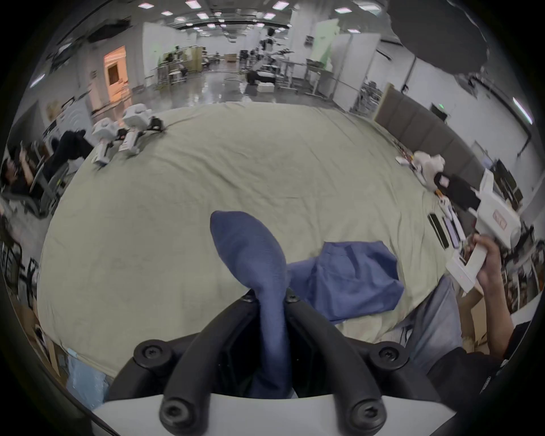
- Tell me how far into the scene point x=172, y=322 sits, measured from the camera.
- The camera is 192 mm from point x=172, y=322.
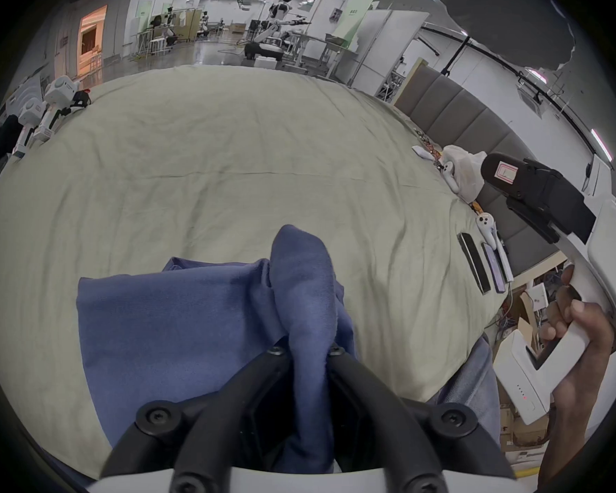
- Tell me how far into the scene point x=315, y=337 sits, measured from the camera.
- The camera is 91 mm from point x=315, y=337.
